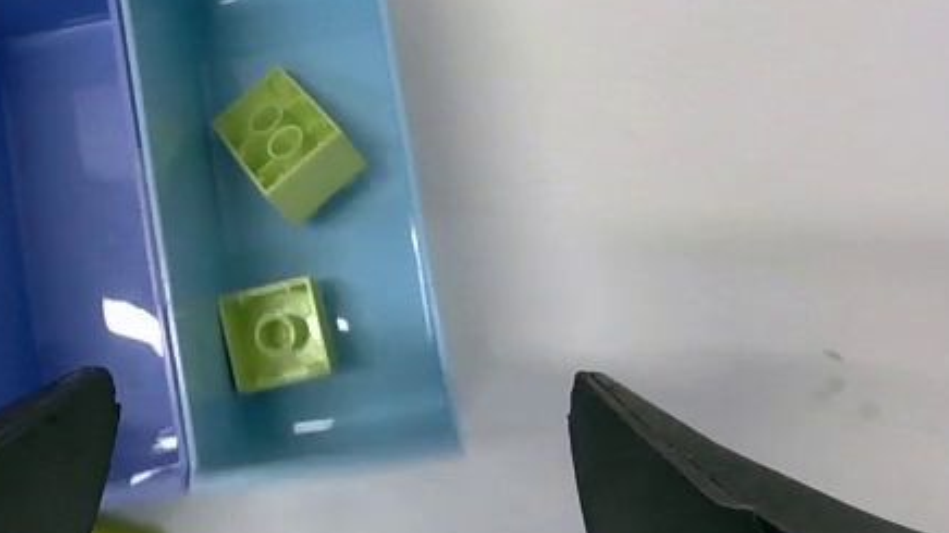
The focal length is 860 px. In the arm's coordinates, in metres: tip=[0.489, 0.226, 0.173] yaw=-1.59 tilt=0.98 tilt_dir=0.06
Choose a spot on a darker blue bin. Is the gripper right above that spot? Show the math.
Darker blue bin: pixel (5, 157)
Where the gripper would land: (406, 381)
Error right in the image ≈ -0.144 m
Error up in the image ≈ 0.078 m
Image right, in the arm's axes = (cos(yaw), sin(yaw)) = (cos(-1.59), sin(-1.59)) = (-0.019, -1.000)
Image up, in the arm's axes = (-sin(yaw), cos(yaw)) = (1.000, -0.019)
Move = error right * image right + error up * image up = -0.144 * (-0.019, -1.000) + 0.078 * (1.000, -0.019) = (0.081, 0.143) m
New position = tip + move = (0.489, 0.226) + (0.081, 0.143) = (0.570, 0.369) m
Distance to move = sqrt(0.081^2 + 0.143^2) = 0.164 m
Lined up (within 0.02 m)? 0.164 >= 0.02, so no
